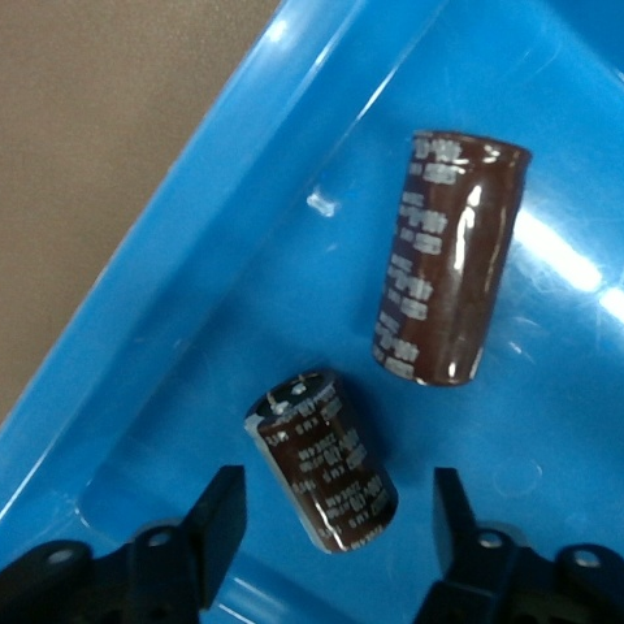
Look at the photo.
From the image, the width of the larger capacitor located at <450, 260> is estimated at 0.03 metres.
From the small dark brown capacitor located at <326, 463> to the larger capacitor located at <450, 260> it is 0.06 metres.
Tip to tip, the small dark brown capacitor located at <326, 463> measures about 0.05 metres.
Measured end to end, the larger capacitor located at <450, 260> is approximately 0.06 metres.
